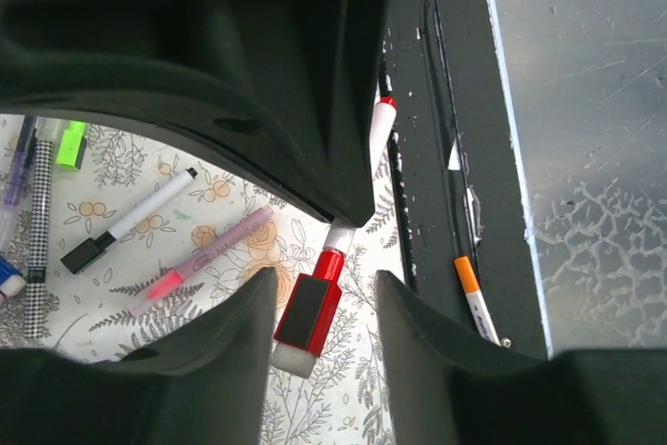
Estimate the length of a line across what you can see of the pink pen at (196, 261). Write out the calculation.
Real span ~ 12.0 cm
Endpoints: (129, 312), (270, 207)
Apparent span = sqrt((270 - 129)**2 + (312 - 207)**2) = 176 px
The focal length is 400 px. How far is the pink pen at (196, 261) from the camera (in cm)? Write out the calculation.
Depth = focal length * real span / apparent span = 400 * 12.0 / 176 = 27.3 cm
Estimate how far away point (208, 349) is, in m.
0.08
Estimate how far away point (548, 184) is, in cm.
38.1
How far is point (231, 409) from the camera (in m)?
0.07
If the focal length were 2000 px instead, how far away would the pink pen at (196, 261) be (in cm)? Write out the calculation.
Depth = focal length * real span / apparent span = 2000 * 12.0 / 176 = 136.4 cm
